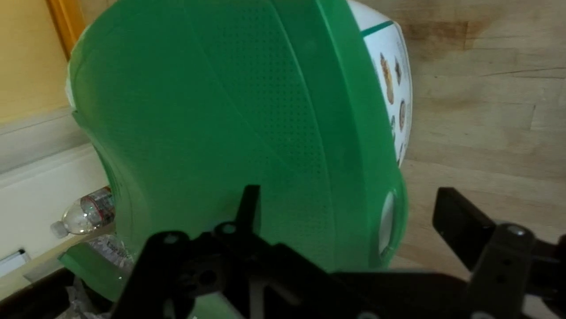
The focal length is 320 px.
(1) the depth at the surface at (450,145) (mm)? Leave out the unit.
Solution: 335
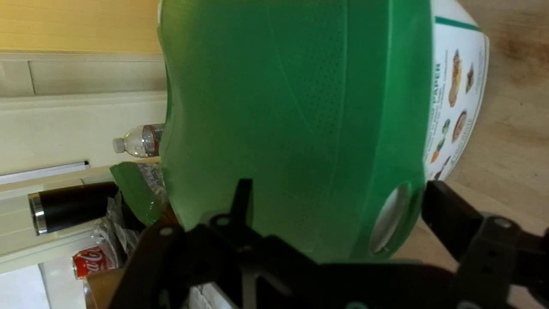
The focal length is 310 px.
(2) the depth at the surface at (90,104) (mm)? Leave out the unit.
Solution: 1689
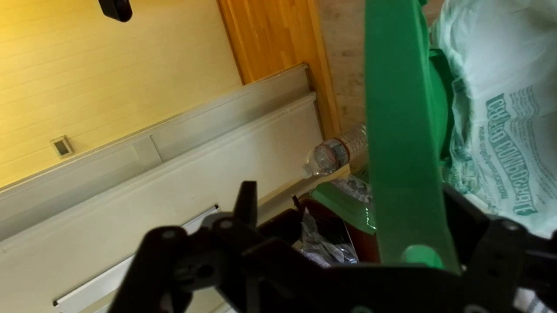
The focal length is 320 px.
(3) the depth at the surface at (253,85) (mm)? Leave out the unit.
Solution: 2054
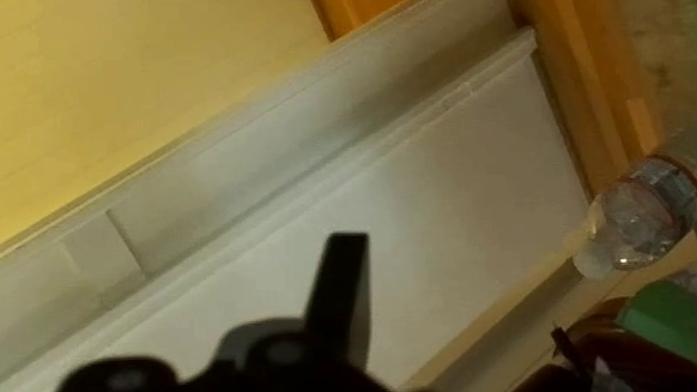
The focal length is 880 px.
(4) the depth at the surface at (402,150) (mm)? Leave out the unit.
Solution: 2090
